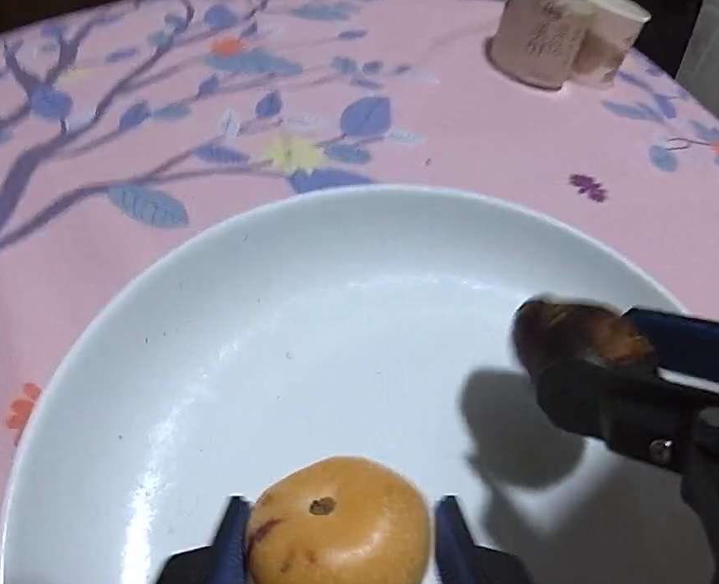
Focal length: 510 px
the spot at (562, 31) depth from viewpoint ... 12.8 in.
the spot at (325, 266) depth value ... 7.0 in.
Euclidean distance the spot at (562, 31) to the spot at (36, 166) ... 14.0 in.
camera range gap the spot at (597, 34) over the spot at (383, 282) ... 6.4 in.
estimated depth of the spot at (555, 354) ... 4.7 in.
